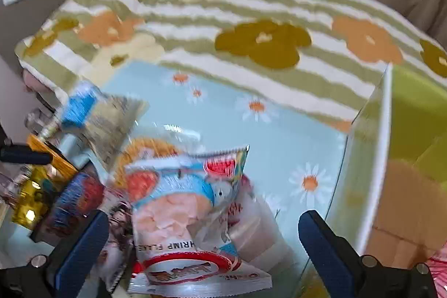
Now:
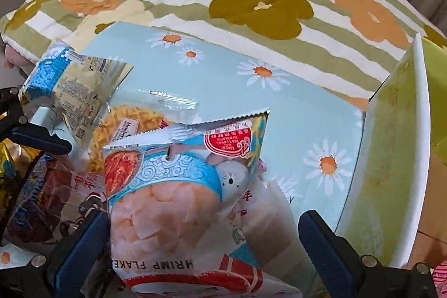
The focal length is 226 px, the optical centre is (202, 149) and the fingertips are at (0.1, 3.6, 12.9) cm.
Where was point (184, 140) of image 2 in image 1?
[189, 166]
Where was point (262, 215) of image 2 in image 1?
[249, 223]
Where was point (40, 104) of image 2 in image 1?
[68, 133]
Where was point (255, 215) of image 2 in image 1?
[244, 223]
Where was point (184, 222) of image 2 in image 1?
[190, 218]
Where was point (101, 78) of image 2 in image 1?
[123, 114]
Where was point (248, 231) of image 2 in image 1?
[239, 234]
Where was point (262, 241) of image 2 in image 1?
[250, 242]
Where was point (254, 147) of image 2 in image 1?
[237, 172]
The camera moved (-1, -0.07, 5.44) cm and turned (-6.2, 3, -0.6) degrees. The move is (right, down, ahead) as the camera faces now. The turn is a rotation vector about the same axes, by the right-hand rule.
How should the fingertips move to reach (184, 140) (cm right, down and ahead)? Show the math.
Same point in image 1: (189, 166)
Lens distortion: small
Corrected for the turn = (189, 166) rotated by (6.2, -3, 0.6) degrees = (177, 141)
Parallax in x = 177 - 184 = -7 px, too small to triangulate
Depth by eye ~ 11.6 cm
Right of the camera = (x - centre x) * depth / focal length = (184 - 202) * 11.6 / 226 = -0.9 cm
Down from the camera = (y - centre y) * depth / focal length = (140 - 149) * 11.6 / 226 = -0.5 cm
Offset = (right, down, depth) - fingertips = (-0.9, -0.5, 11.6) - (0.1, 3.6, 12.9) = (-1.0, -4.1, -1.3) cm
Between the fingers? no
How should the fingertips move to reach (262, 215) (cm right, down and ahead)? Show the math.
Same point in image 1: (249, 223)
Lens distortion: small
Corrected for the turn = (249, 223) rotated by (6.2, -3, 0.6) degrees = (235, 197)
Parallax in x = 235 - 262 = -27 px
Pixels from centre = 235 - 202 = 33 px
Depth = (focal length * move right - pixels from centre * move ahead) / parallax = (226 * (-1) - 33 * 5.44) / (-27) = (-226 - 179.52) / (-27) = -405.52 / (-27) = 15.0 cm
Right of the camera ~ 4.2 cm
Down from the camera ~ 4.7 cm
Offset = (right, down, depth) - fingertips = (4.2, 4.7, 15.0) - (0.1, 3.6, 12.9) = (4.1, 1.1, 2.1) cm
Between the fingers? no
